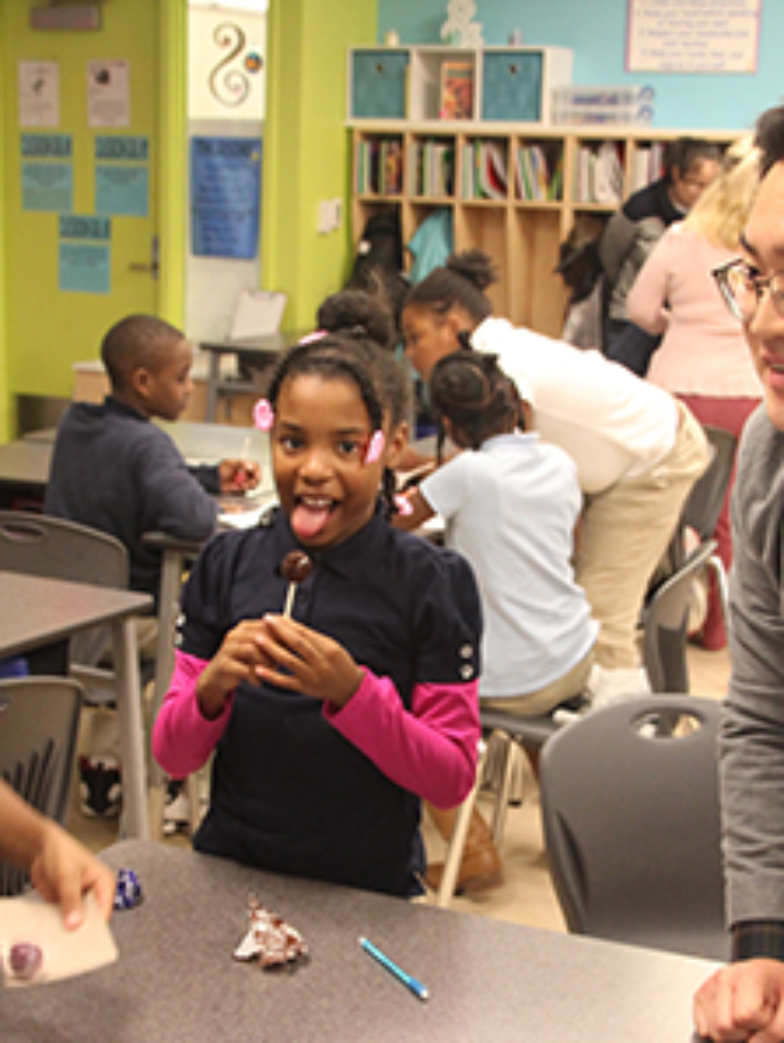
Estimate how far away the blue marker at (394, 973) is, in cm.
149.5
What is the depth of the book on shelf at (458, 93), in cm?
743.0
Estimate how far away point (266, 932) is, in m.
1.53
